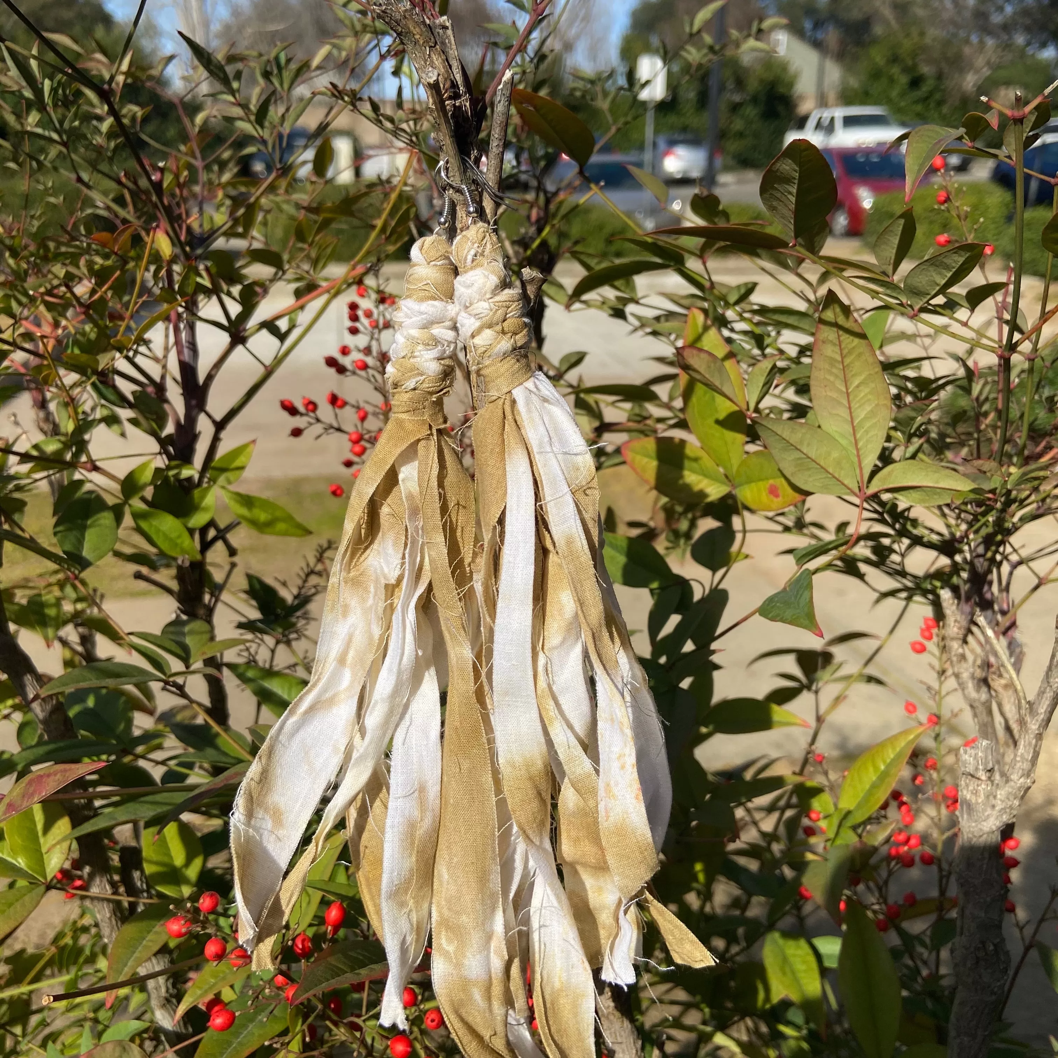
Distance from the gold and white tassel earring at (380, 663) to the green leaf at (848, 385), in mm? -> Around 153 millimeters, point to point.
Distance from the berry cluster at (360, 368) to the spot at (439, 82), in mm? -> Around 334 millimeters, point to point.
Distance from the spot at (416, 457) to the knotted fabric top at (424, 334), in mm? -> Around 29 millimeters, point to point.
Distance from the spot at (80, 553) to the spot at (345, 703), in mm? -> Around 150 millimeters, point to point.
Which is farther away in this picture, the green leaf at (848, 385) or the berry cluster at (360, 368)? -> The berry cluster is deeper.
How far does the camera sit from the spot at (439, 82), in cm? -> About 33.5 centimeters.
